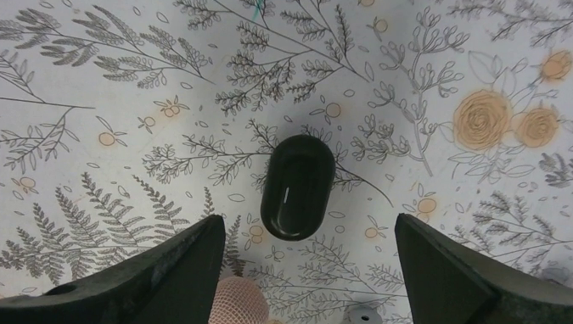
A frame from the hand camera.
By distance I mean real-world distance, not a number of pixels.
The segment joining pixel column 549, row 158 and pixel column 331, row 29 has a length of 6.8 inches.
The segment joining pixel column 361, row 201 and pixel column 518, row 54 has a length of 5.2 inches.
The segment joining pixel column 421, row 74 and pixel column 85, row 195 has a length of 8.6 inches.
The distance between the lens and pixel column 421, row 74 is 8.6 inches.
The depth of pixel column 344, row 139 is 9.0 inches.
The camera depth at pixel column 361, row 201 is 9.5 inches.
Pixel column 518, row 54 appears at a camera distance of 8.5 inches.
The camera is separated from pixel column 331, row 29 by 8.2 inches.
